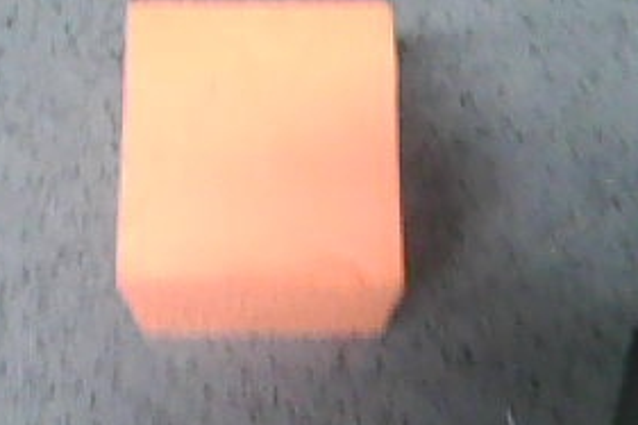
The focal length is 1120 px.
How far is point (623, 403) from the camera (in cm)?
11.6
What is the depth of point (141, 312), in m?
0.255
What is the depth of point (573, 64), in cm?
30.9
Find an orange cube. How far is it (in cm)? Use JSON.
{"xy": [262, 103], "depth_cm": 24.0}
